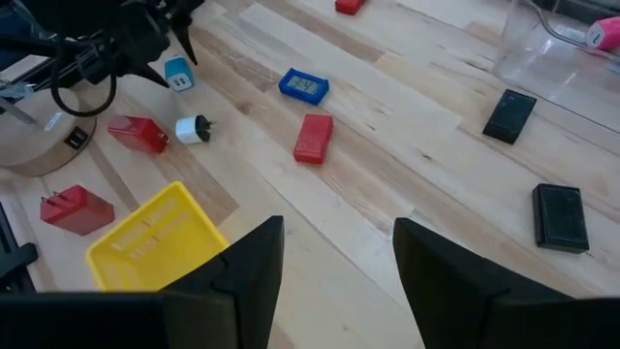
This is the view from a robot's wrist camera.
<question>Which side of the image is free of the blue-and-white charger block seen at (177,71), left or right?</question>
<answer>right</answer>
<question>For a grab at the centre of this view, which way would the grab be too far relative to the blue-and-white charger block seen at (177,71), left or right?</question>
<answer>right</answer>
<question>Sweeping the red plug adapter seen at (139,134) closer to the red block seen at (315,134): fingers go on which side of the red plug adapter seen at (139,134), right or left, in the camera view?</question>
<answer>left</answer>
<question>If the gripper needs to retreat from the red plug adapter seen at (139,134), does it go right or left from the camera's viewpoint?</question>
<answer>right</answer>
